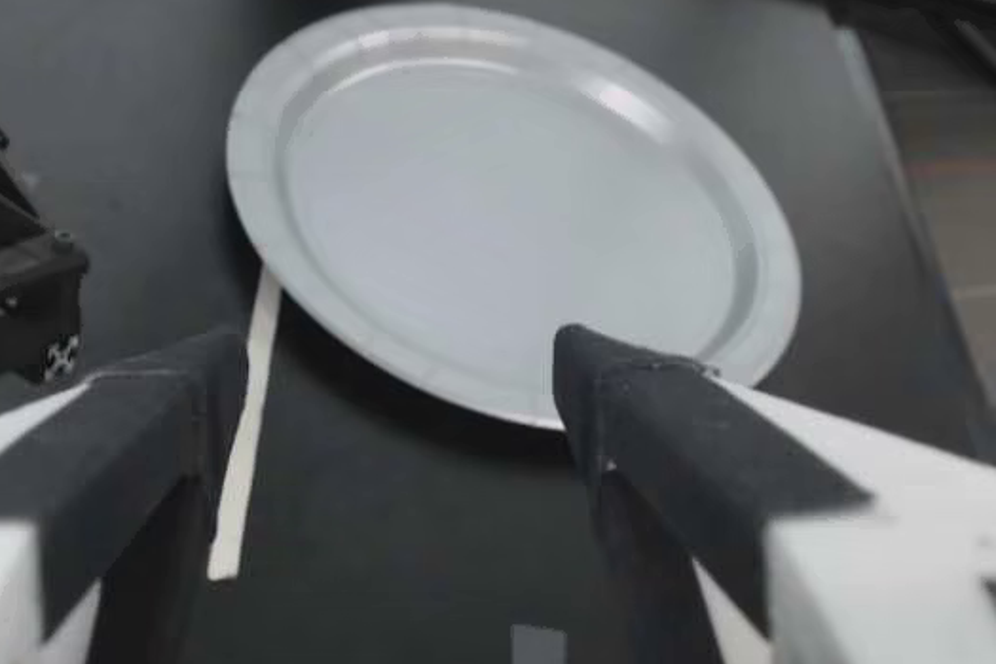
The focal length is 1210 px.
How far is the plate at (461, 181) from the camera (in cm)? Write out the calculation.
Actual size ≈ 25.7 cm
Opposite edges: (230, 125), (797, 314)
Size in pixels = √((797 − 230)² + (314 − 125)²) = 598 px
Depth = focal length × actual size / size in pixels = 1210 × 25.7 / 598 = 52.0 cm
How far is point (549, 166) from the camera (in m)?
0.565
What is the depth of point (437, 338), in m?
0.476
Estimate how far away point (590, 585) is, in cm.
42.1
